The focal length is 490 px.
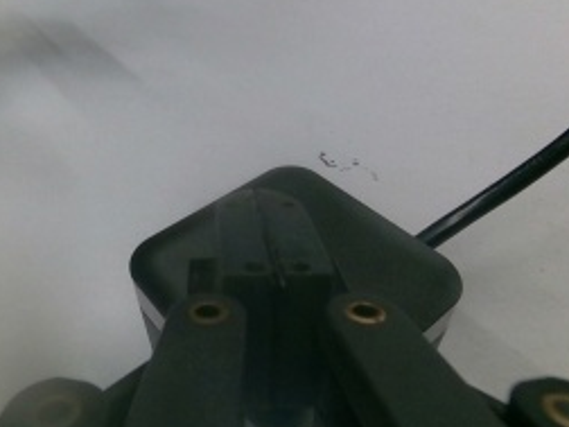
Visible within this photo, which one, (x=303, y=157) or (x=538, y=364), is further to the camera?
(x=303, y=157)

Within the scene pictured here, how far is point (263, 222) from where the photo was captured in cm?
9.4

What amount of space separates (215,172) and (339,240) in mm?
137

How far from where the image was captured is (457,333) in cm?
17.0

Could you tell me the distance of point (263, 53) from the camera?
1.028 feet

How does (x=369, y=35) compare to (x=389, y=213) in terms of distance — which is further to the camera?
(x=369, y=35)

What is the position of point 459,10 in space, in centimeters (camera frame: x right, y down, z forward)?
(11.9, -14.1, 35.6)

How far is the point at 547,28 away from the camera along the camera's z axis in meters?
0.33

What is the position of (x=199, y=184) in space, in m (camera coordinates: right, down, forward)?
(-0.039, -0.013, 0.220)

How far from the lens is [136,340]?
0.16 meters

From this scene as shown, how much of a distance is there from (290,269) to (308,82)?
223mm

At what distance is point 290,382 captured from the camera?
0.256 ft

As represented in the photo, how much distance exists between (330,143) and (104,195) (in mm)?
110

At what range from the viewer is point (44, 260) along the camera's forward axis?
0.609 ft

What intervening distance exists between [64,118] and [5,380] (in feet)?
0.51

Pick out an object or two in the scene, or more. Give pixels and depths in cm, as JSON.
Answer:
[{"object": "box", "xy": [380, 258], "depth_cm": 10.3}]

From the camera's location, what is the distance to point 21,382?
149 millimetres

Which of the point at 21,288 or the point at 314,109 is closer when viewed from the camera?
the point at 21,288
